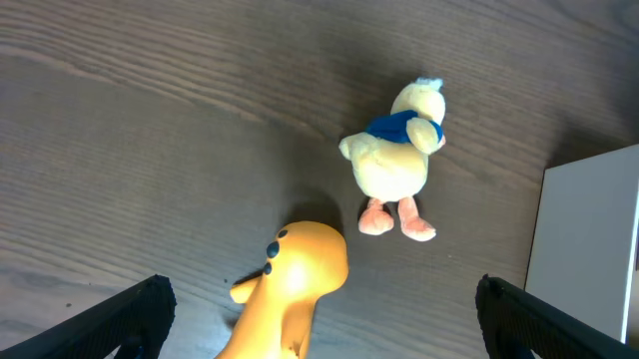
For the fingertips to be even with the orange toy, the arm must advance 11.7cm.
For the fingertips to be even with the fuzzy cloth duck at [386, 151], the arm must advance 17.6cm.
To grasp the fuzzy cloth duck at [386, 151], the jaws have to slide right.
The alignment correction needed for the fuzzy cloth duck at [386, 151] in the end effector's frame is 5.3cm to the right and 2.3cm down.
